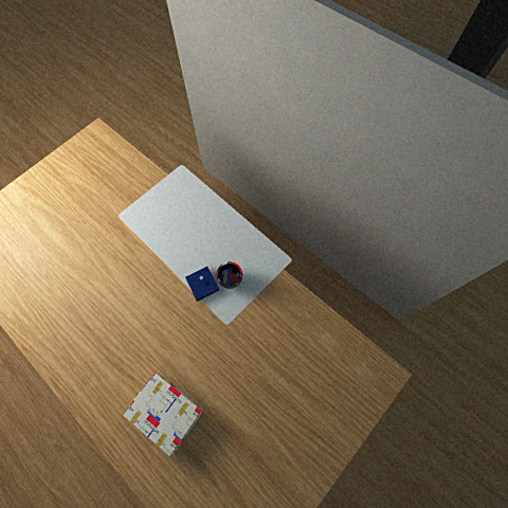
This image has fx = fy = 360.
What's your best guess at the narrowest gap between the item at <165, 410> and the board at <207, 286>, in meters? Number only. 0.18
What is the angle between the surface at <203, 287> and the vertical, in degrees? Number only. 87
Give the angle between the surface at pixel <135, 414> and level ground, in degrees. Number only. 0
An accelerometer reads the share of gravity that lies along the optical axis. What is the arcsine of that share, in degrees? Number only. 67
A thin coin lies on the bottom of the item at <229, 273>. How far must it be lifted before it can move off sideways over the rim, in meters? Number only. 0.04
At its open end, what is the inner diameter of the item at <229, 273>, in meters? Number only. 0.05
